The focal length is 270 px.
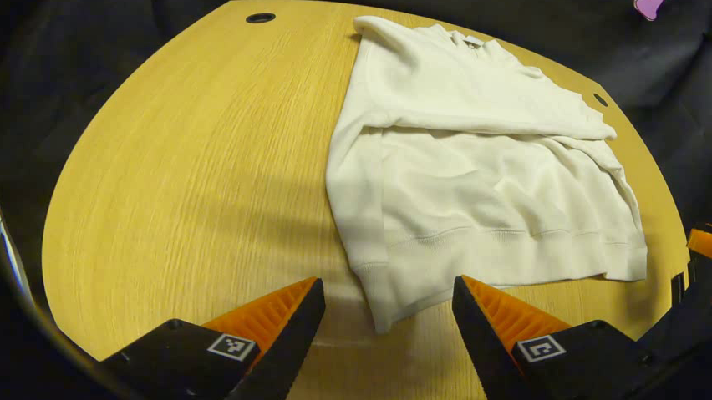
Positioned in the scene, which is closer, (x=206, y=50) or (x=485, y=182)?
(x=485, y=182)

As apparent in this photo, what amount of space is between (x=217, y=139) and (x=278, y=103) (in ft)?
0.253

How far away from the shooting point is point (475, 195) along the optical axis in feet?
0.674

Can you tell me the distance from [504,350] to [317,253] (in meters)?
0.141

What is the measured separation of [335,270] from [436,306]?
77 mm

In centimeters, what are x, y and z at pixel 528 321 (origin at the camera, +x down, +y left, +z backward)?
(6.0, -6.7, -8.3)

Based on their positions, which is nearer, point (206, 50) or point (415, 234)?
point (415, 234)

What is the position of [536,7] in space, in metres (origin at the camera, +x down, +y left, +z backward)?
(-0.504, -0.401, -0.354)

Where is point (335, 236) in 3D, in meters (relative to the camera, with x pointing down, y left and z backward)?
(0.031, 0.015, -0.194)

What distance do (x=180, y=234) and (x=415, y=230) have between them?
0.186 m

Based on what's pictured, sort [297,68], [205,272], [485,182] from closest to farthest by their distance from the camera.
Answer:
1. [205,272]
2. [485,182]
3. [297,68]

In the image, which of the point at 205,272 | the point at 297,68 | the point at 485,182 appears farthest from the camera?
the point at 297,68

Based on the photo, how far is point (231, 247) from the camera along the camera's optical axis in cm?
18.2

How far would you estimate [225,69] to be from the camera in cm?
28.4

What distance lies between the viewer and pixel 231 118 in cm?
24.1

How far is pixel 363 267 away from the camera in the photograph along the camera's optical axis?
0.569 ft

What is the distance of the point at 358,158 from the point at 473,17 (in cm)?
57.0

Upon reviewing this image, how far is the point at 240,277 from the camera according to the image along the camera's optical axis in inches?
6.74

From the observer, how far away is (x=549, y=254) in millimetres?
189

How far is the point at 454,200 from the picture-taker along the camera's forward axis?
20.6cm

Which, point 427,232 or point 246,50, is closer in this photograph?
point 427,232

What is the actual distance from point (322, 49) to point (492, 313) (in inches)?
15.32

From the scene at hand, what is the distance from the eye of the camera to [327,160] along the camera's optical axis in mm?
224
